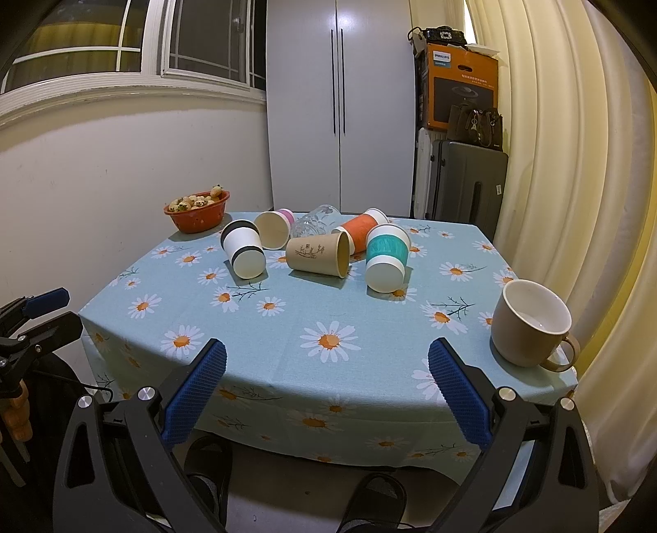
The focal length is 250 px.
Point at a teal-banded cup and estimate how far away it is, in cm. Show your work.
Position in the image: (389, 243)
Edge pixels: (366, 257), (407, 258)
Size in the image = sqrt((407 - 366)**2 + (258 - 257)**2) = 41 px
True size ~ 5.8 cm
Distance from the camera = focal length * true size / size in the image = 250 * 5.8 / 41 = 35.4 cm
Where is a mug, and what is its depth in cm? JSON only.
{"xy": [521, 335], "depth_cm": 19.3}
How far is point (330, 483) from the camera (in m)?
0.426
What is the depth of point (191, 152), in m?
0.910
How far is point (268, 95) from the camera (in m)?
1.406
